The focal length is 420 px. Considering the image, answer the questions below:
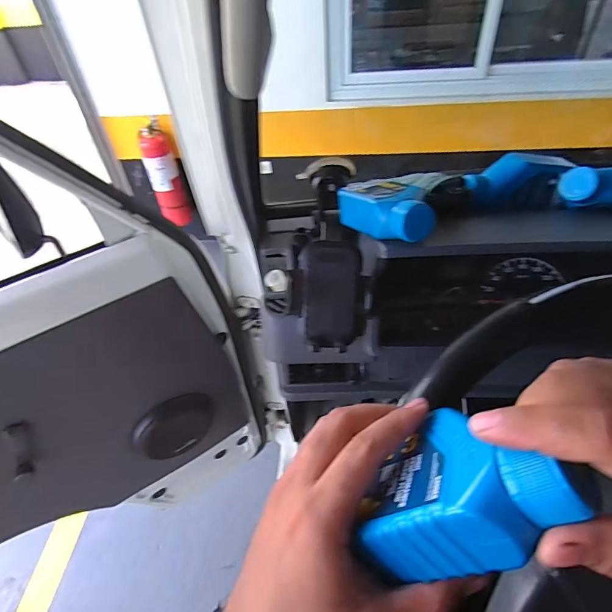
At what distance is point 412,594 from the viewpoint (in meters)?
0.201

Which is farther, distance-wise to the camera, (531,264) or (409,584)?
(531,264)

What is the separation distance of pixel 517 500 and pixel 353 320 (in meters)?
0.283

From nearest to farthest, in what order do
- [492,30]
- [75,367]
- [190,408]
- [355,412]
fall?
1. [355,412]
2. [75,367]
3. [190,408]
4. [492,30]

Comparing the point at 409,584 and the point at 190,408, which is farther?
the point at 190,408

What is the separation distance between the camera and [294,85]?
7.398ft

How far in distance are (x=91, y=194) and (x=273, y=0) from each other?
2.024 meters

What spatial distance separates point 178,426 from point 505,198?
2.300 ft

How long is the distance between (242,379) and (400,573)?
27.51 inches

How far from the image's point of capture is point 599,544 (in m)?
0.160

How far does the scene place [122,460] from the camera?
82.6 centimetres

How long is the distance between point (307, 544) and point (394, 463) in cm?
6.4

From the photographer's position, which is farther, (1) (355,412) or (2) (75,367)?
(2) (75,367)

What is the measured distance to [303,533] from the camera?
0.201 m

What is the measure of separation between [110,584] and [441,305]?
1674 millimetres

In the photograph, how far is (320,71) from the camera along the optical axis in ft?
7.314

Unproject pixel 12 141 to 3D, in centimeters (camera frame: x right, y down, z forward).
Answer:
(-30.3, -17.0, 43.1)

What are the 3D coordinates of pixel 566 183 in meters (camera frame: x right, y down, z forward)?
(0.300, -0.141, 0.480)

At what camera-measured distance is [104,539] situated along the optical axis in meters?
1.590

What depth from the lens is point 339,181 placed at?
1.786ft

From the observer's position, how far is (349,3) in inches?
81.83

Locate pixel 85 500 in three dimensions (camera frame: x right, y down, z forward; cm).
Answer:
(-43.1, 38.0, 81.6)

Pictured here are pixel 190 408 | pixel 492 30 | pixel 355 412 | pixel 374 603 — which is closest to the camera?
pixel 374 603
